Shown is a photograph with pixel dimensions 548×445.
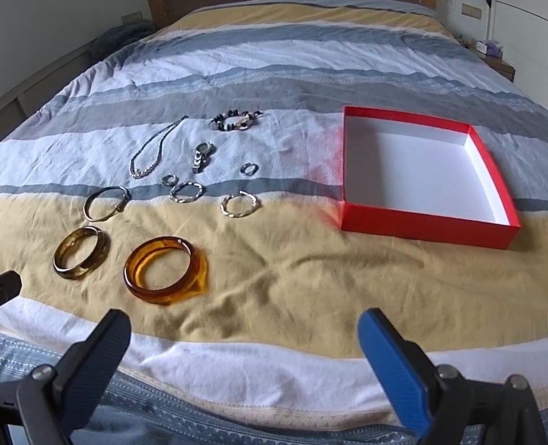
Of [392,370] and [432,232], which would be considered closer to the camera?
[392,370]

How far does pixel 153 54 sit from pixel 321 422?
130.3 cm

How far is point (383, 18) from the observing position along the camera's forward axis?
3.641 ft

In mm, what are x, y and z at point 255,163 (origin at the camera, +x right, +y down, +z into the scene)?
(-23, -75, 367)

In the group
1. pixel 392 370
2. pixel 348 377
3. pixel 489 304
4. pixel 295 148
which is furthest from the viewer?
pixel 295 148

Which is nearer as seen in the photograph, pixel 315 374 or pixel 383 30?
pixel 315 374

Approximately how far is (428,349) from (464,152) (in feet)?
1.035

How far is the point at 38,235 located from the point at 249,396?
1.159 feet

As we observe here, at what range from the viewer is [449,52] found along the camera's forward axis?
0.851 m

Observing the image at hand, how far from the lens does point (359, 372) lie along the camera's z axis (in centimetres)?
19.1

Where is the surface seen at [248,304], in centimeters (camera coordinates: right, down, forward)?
(-2.1, 6.9, 23.9)

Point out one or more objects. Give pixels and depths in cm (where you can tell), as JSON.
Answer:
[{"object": "small watch", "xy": [202, 156], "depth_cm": 39.2}, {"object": "chain necklace", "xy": [154, 150]}, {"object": "beaded bracelet", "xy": [235, 120]}, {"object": "orange bangle", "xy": [164, 272]}, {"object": "empty red box", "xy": [425, 234], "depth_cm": 26.3}, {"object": "thin gold bangle", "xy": [105, 203]}]

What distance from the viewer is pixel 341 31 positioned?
963mm

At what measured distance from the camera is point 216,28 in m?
1.163

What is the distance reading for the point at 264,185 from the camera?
33.7 cm

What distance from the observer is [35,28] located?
973mm

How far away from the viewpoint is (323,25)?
1.043 meters

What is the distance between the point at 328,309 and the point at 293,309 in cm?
3.0
